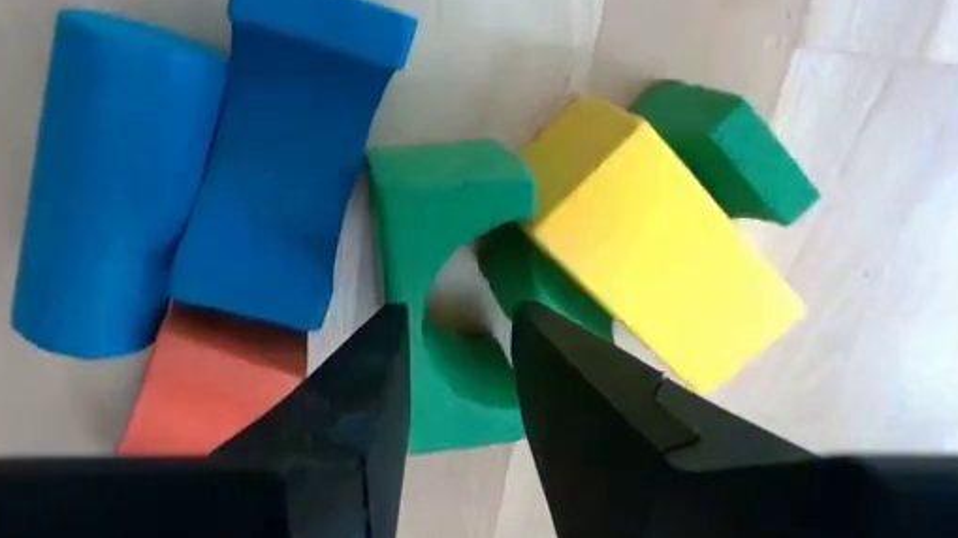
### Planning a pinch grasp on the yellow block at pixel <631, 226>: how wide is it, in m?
Looks like 0.029 m.

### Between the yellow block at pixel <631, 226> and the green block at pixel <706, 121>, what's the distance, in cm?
Best guess: 2.4 cm.

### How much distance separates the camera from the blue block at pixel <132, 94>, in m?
Estimated at 0.101 m.

